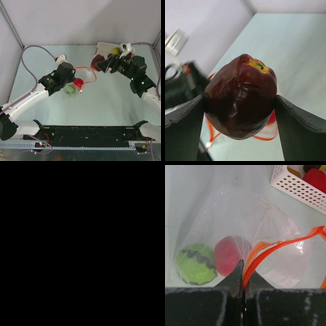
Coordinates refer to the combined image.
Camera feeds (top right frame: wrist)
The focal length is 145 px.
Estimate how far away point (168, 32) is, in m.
0.684
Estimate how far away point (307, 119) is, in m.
0.083
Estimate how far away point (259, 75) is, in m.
0.117
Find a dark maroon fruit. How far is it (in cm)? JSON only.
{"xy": [241, 94], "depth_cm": 11.2}
